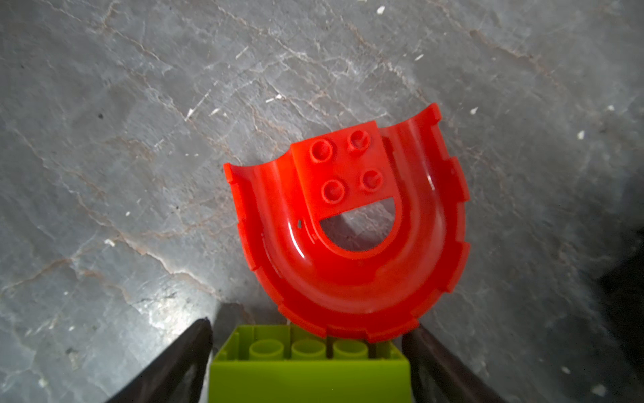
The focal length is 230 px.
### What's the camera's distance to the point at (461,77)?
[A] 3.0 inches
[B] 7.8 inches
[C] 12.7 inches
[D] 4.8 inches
D

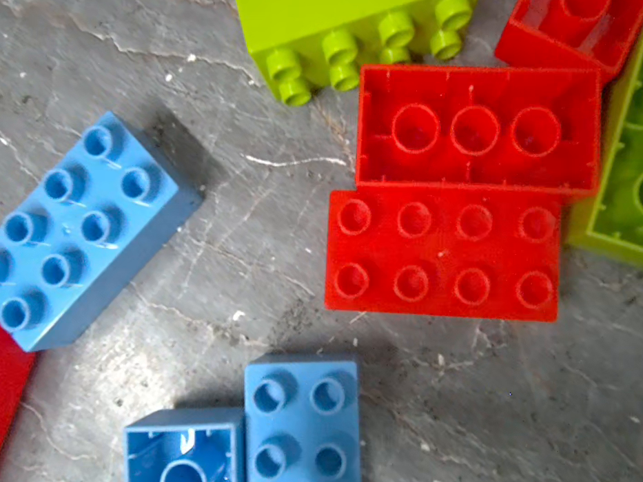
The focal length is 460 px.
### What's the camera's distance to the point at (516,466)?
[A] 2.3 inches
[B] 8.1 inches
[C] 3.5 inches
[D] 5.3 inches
D

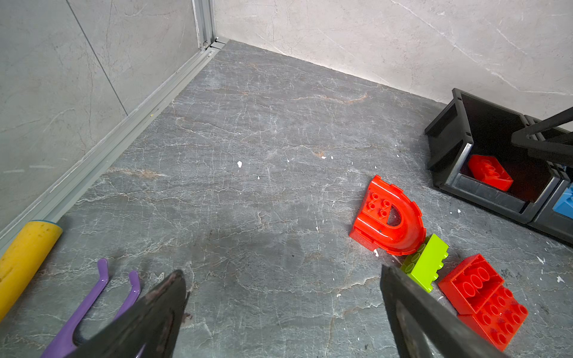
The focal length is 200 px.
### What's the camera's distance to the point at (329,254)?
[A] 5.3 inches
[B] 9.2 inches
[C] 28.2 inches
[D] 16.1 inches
B

